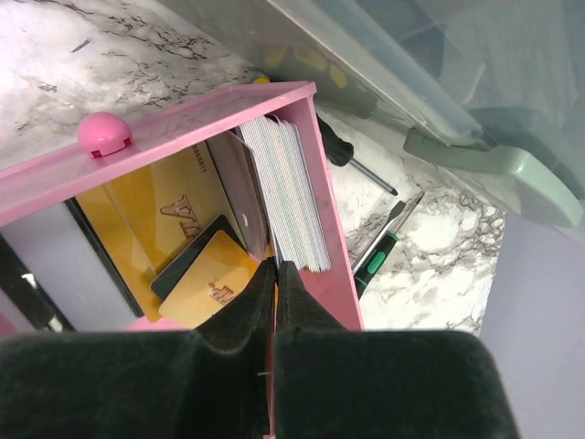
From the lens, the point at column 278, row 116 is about 6 in away.
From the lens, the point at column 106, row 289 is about 7 in away.
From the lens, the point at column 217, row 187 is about 8 in away.
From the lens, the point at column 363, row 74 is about 4 in away.
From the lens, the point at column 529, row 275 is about 17 in away.
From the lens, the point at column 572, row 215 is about 6 in away.
